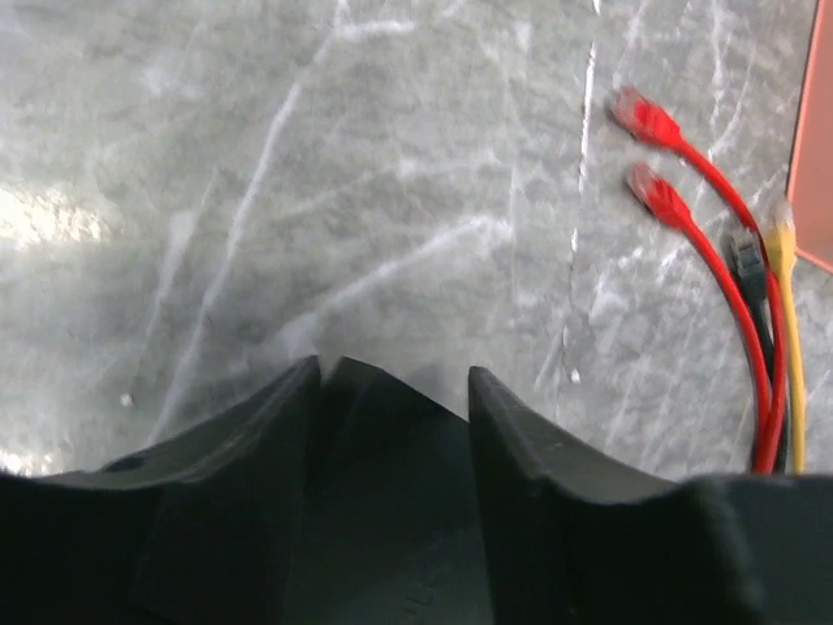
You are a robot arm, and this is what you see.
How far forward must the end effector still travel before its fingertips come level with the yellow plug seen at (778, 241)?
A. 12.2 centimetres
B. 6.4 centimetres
A.
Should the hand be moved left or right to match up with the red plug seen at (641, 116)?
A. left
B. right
B.
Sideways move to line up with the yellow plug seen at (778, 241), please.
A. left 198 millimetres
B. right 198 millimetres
B.
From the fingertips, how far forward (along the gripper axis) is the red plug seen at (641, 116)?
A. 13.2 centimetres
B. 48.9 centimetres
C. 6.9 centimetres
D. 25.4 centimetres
A.
